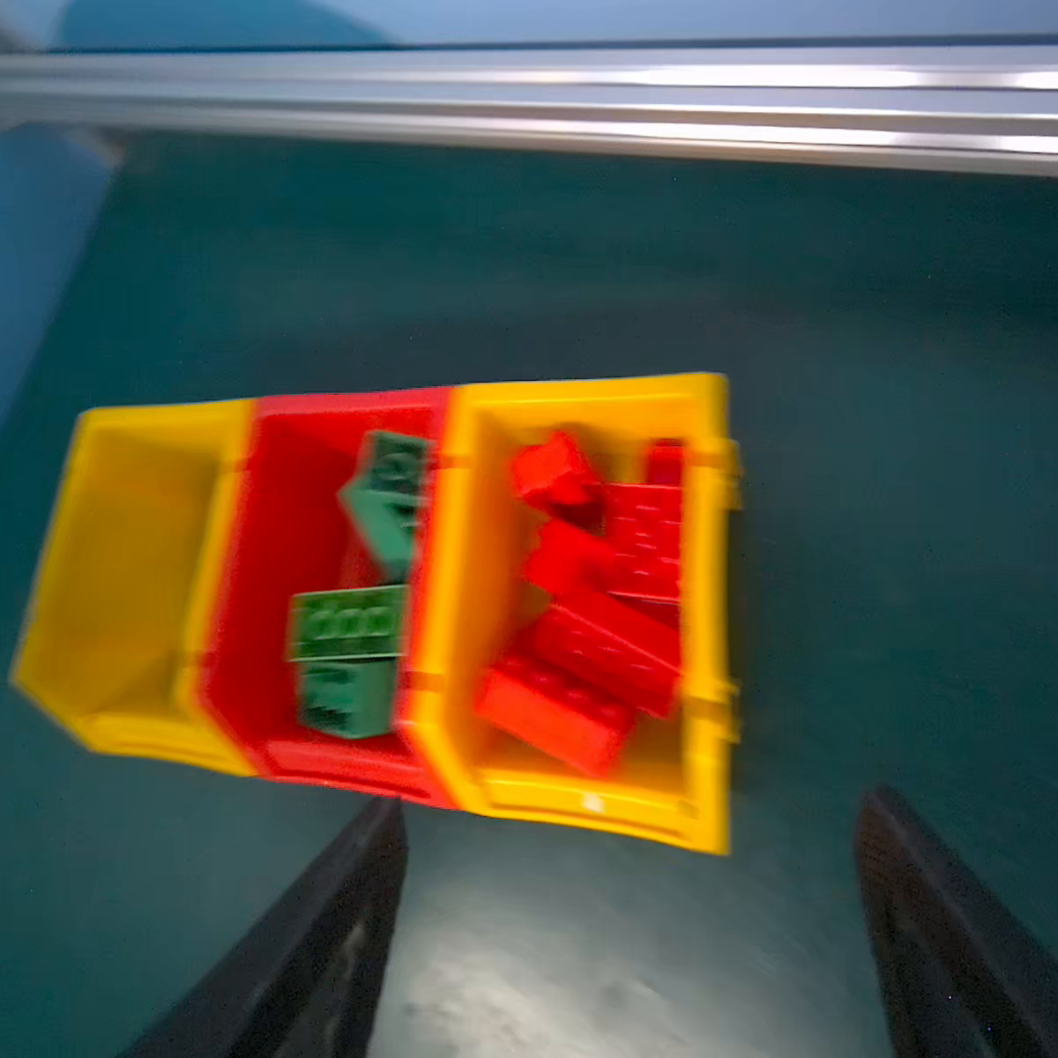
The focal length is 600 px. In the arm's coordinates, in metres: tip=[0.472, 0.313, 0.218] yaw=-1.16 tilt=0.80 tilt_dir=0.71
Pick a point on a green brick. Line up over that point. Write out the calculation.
Green brick: at (345, 626)
Where the gripper would land: (710, 747)
Offset right in the image ≈ -0.169 m
Offset up in the image ≈ 0.046 m
Image right, in the arm's axes = (cos(yaw), sin(yaw)) = (cos(-1.16), sin(-1.16)) = (0.399, -0.917)
Image up, in the arm's axes = (-sin(yaw), cos(yaw)) = (0.917, 0.399)
Move = offset right * image right + offset up * image up = -0.169 * (0.399, -0.917) + 0.046 * (0.917, 0.399) = (-0.025, 0.173) m
Target = tip + move = (0.472, 0.313) + (-0.025, 0.173) = (0.447, 0.486) m
Length of the move = sqrt((-0.025)^2 + 0.173^2) = 0.175 m
Lined up to begin with (within 0.02 m)? 0.175 >= 0.02, so no
